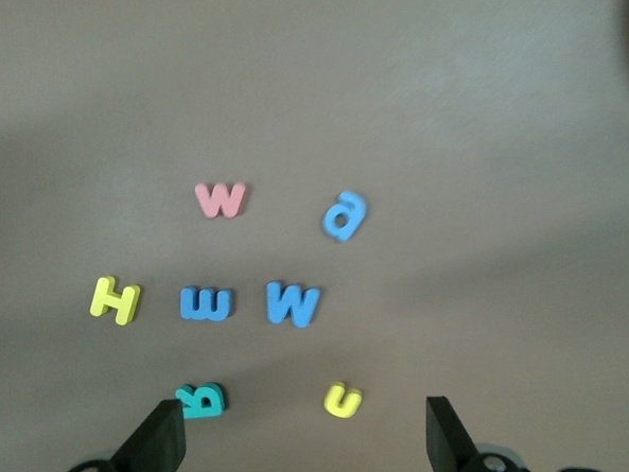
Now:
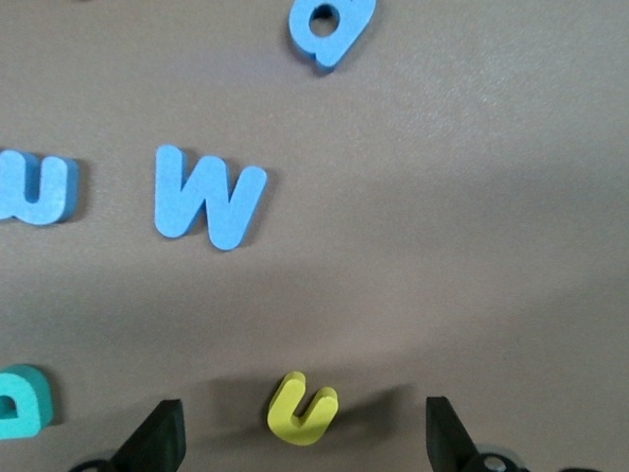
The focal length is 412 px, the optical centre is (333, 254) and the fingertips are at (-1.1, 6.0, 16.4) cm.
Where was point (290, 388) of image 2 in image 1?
[334, 390]
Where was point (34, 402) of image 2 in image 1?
[218, 399]
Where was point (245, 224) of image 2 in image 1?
[310, 314]
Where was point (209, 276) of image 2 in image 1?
[293, 339]
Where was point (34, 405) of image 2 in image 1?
[218, 401]
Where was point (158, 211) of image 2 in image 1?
[269, 312]
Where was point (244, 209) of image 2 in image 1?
[309, 308]
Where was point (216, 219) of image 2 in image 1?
[296, 313]
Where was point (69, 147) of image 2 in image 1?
[228, 285]
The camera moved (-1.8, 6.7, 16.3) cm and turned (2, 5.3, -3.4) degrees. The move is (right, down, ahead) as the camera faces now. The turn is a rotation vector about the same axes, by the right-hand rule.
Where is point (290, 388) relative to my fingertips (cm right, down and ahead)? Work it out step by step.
Match in image 1: (334, 390)
Lens distortion: small
With the camera's turn undone = (334, 390) rotated by (-2, -5.3, 3.4) degrees = (287, 406)
Disparity in y = 406 − 388 = 18 px
Pixels from centre = 406 − 254 = 152 px
Depth = (focal length × move down − pixels from centre × move ahead) / disparity = (412 × 6.7 − 152 × 16.3) / 18 = (2760.4 − 2477.6) / 18 = 282.8 / 18 = 15.7 cm
Right of the camera = (x − centre x) × depth / focal length = (290 − 333) × 15.7 / 412 = -1.6 cm
Down from the camera = (y − centre y) × depth / focal length = (388 − 254) × 15.7 / 412 = 5.1 cm
From the fingertips = (right, down, depth) − fingertips = (-1.6, 5.1, 15.7) − (-1.1, 6.0, 16.4) = (-0.5, -0.9, -0.7) cm
If I closed now, would that point be between the fingertips? yes
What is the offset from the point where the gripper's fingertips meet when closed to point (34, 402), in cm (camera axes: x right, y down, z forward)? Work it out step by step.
Match in image 1: (218, 399)
Lens distortion: small
With the camera's turn undone = (218, 399) rotated by (-2, -5.3, 3.4) degrees = (165, 412)
Disparity in x = 165 − 34 = 131 px
Pixels from centre = 165 − 333 = -168 px
Depth = (focal length × move right − pixels from centre × move ahead) / disparity = (412 × (-1.8) − (-168) × 16.3) / 131 = (-741.6 − (-2738.4)) / 131 = 1996.8 / 131 = 15.2 cm
Right of the camera ≈ -11.2 cm
Down from the camera ≈ 5.6 cm
From the fingertips = (right, down, depth) − fingertips = (-11.2, 5.6, 15.2) − (-1.1, 6.0, 16.4) = (-10.1, -0.4, -1.2) cm
If I closed now, would that point be between the fingertips? no
